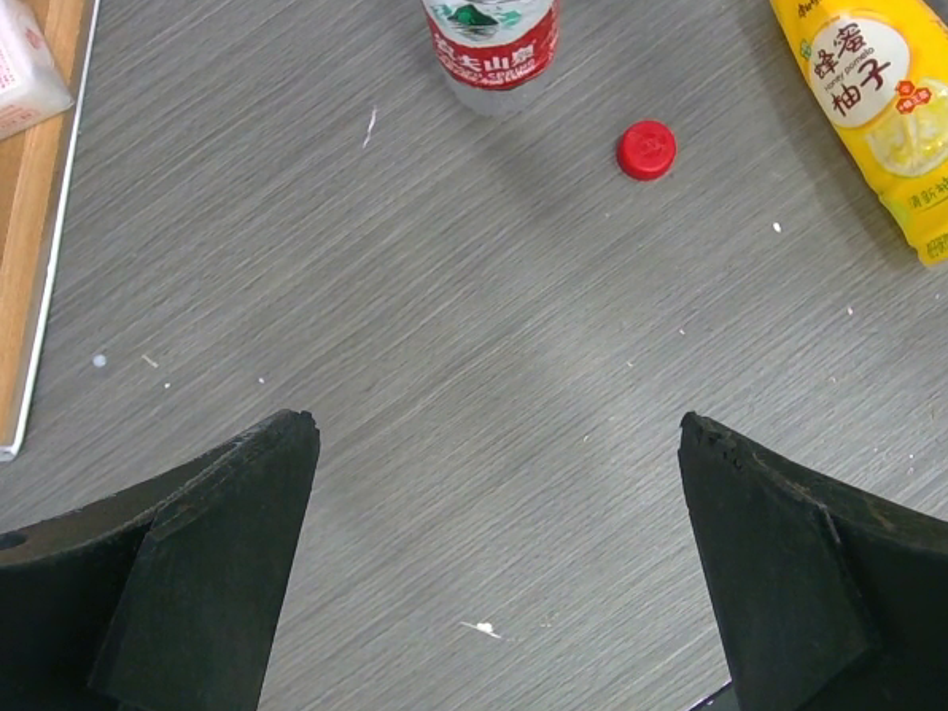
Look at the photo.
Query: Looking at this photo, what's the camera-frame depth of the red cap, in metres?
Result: 0.343
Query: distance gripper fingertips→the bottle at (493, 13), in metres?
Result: 0.183
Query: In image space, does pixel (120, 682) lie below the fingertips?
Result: yes
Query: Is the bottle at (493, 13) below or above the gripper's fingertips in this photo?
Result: above
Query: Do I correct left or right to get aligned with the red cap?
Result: right
